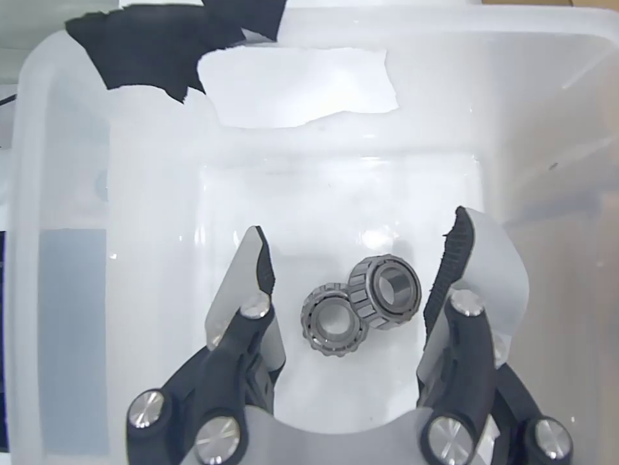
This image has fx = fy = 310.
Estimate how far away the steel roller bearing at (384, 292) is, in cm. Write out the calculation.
Real span ~ 3.5 cm
Endpoints: (369, 257), (399, 324)
Span in the image = sqrt((399 - 369)**2 + (324 - 257)**2) = 73 px
Distance from the camera = focal length * real span / span in the image = 310 * 3.5 / 73 = 14.9 cm
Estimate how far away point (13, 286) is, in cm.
8.1
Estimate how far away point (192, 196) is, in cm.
17.8
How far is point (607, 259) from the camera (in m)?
0.099
